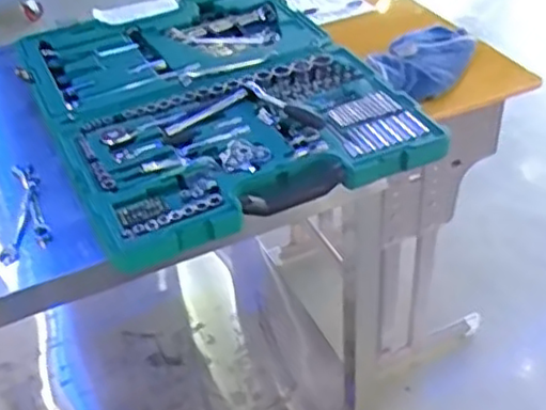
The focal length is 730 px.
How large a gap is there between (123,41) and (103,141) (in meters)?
0.359

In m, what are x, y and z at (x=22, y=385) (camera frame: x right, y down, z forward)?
(-0.570, 0.412, 1.659)

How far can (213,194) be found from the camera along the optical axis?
103.9 centimetres

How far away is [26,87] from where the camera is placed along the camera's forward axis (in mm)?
1350

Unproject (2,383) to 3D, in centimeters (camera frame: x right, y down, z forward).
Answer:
(-61.5, 40.7, 165.5)

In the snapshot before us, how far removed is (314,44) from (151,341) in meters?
0.845

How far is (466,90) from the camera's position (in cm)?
132.1

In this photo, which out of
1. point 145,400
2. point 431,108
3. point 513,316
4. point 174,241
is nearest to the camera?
point 174,241

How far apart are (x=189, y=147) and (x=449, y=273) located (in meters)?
1.053

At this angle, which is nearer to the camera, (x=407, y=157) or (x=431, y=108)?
(x=407, y=157)

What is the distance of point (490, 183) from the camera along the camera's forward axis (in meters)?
2.226

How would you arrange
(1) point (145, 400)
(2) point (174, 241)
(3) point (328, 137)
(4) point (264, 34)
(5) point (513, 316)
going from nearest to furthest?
(2) point (174, 241), (3) point (328, 137), (4) point (264, 34), (1) point (145, 400), (5) point (513, 316)

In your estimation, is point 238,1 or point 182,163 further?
point 238,1

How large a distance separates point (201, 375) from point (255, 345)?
16.5cm

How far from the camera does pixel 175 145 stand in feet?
3.730

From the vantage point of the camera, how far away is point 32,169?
47.22 inches

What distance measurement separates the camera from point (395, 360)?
1.692m

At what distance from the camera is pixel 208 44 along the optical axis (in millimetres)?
1413

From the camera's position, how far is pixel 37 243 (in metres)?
1.059

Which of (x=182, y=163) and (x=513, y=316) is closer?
(x=182, y=163)

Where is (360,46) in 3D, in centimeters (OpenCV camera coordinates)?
(19.3, -35.1, 161.3)

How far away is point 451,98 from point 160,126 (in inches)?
20.22

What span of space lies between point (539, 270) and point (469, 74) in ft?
3.001
